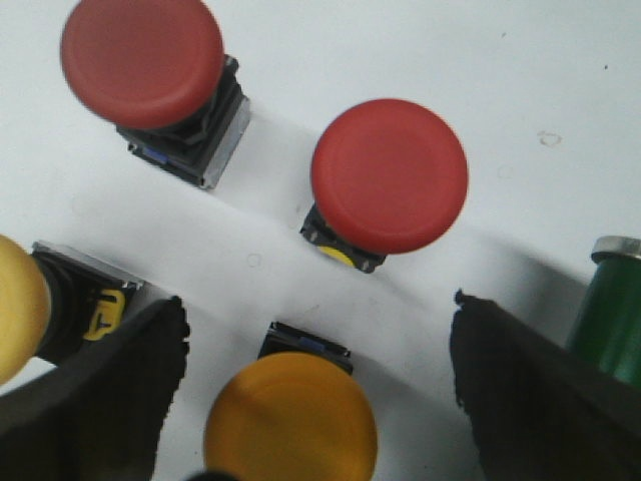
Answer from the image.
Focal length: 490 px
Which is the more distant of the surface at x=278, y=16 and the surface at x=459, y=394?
The surface at x=278, y=16
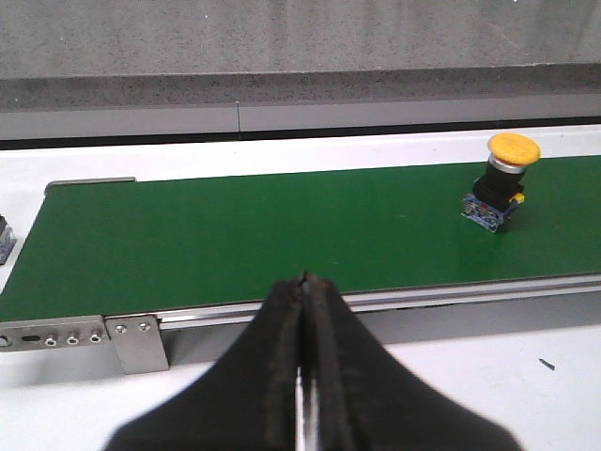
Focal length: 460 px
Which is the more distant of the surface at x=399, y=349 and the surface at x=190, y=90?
The surface at x=190, y=90
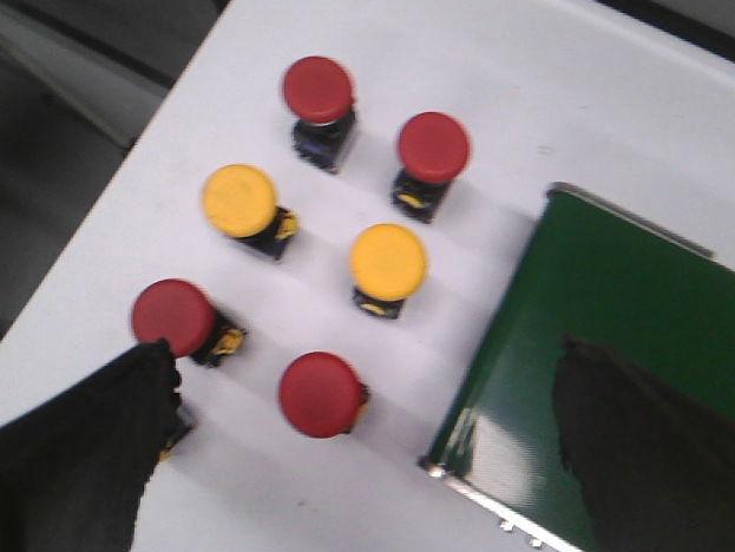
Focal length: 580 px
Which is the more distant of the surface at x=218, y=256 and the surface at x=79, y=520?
The surface at x=218, y=256
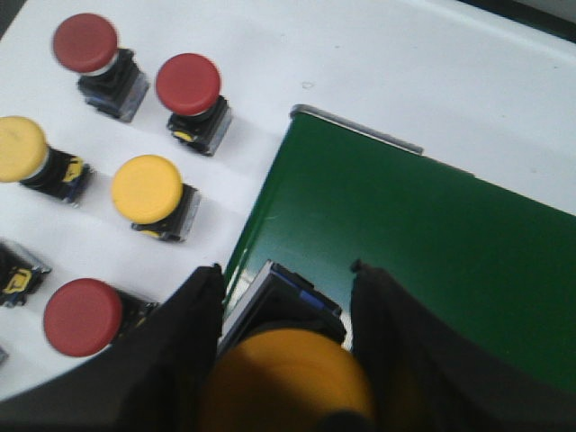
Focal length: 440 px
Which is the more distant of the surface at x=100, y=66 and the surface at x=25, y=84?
The surface at x=25, y=84
